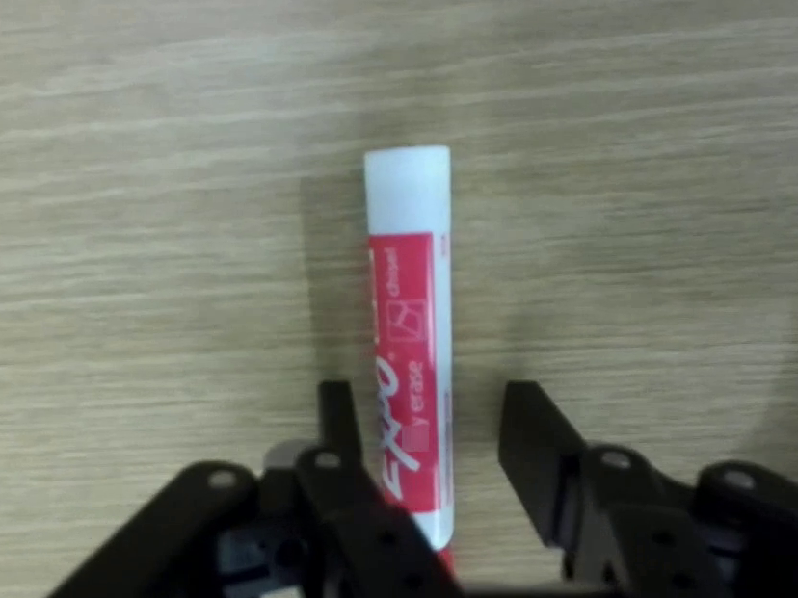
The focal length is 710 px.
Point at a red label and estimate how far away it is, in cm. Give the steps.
Position in the image: (401, 253)
Edges: (377, 374), (436, 371)
Size in the image = sqrt((436 - 377)**2 + (374 - 371)**2) = 59 px
True size ~ 1.3 cm
Depth = focal length * true size / size in the image = 710 * 1.3 / 59 = 15.6 cm
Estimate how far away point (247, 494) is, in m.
0.116
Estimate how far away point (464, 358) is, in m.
0.165
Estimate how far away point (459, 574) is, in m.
0.177
